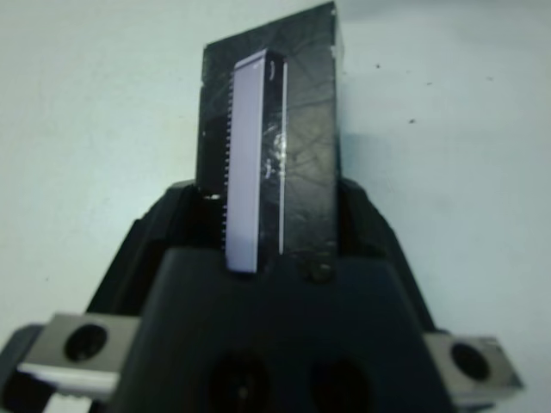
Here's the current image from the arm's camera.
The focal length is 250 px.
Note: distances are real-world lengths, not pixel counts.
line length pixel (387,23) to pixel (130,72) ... 18.3 centimetres.
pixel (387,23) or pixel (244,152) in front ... Pixel (244,152).
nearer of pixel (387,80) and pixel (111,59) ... Pixel (387,80).
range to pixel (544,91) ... 14.1 centimetres.
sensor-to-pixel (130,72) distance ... 18.4 centimetres.
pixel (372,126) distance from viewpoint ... 14.8 centimetres.
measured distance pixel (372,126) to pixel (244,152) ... 9.3 centimetres.
